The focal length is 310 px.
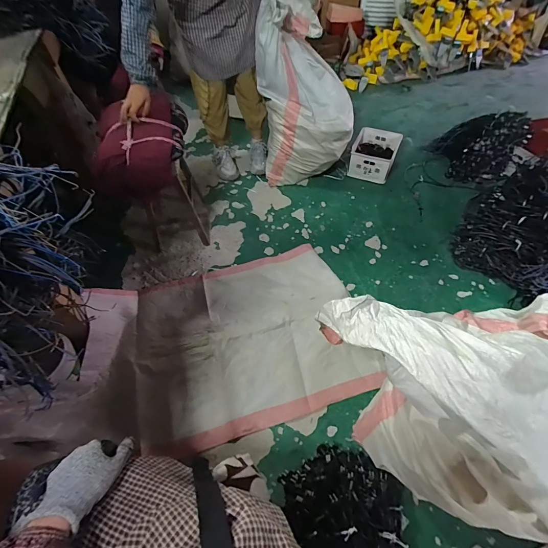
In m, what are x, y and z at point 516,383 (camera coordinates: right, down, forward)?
(0.371, 0.168, 0.472)

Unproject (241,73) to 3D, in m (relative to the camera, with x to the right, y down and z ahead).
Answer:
(-0.144, -0.875, 1.347)

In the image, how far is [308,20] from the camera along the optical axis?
1138 mm

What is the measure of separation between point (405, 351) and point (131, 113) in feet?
3.599

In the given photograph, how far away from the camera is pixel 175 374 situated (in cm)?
112.6

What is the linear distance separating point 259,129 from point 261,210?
437 millimetres

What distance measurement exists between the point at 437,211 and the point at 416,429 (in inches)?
44.21

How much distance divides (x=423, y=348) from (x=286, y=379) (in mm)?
685

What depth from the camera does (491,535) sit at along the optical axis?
847mm

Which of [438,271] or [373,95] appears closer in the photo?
[438,271]

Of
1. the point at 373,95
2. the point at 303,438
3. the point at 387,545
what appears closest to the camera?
the point at 387,545

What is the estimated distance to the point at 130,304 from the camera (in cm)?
125.9

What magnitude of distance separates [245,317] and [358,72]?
2042 millimetres

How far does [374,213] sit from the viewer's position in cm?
154.5

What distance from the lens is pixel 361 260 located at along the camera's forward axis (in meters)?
1.401

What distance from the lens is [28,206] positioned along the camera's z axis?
48.2 centimetres

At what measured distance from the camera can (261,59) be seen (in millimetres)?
1292

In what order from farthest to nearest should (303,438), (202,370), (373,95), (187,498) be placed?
1. (373,95)
2. (202,370)
3. (303,438)
4. (187,498)

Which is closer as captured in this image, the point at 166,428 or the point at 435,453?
the point at 435,453

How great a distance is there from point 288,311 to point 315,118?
34.31 inches

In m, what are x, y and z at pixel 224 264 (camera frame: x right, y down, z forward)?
(-0.228, -0.043, 1.413)

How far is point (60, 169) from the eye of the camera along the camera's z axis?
450 mm

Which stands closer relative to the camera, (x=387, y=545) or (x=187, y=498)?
(x=187, y=498)
